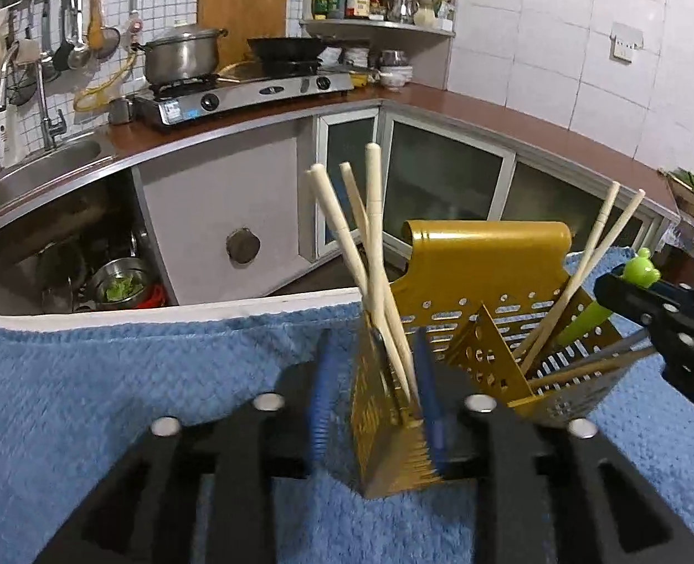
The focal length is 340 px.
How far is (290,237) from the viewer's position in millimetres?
1316

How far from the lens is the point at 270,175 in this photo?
108.3 cm

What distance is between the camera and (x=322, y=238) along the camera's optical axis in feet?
4.437

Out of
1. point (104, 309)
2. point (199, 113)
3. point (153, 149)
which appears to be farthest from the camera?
point (104, 309)

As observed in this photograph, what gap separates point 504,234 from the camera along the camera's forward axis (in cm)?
16.7

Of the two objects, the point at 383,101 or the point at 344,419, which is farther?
the point at 383,101

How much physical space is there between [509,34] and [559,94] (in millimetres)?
365

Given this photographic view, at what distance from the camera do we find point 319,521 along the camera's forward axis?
189 mm

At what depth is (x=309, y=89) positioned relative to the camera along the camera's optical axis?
3.269 feet

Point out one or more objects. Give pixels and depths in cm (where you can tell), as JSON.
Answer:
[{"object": "blue towel", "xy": [96, 390], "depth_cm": 23.8}, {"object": "pot", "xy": [181, 55], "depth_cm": 73.2}, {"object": "gold perforated utensil holder", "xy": [483, 261], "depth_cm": 17.1}, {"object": "sink", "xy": [41, 173]}, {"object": "green frog-headed utensil", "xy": [642, 270], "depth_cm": 13.7}]

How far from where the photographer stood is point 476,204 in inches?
43.52

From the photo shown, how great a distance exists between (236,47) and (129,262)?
952 millimetres

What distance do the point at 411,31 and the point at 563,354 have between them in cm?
181.8

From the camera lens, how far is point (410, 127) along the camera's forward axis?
1.139 m

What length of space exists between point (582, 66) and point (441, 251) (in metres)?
1.505

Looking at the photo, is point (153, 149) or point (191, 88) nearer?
point (153, 149)

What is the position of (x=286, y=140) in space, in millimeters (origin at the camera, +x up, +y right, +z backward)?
(459, -206, -1045)

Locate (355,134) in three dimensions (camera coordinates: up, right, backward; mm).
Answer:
(535, 27, -1170)
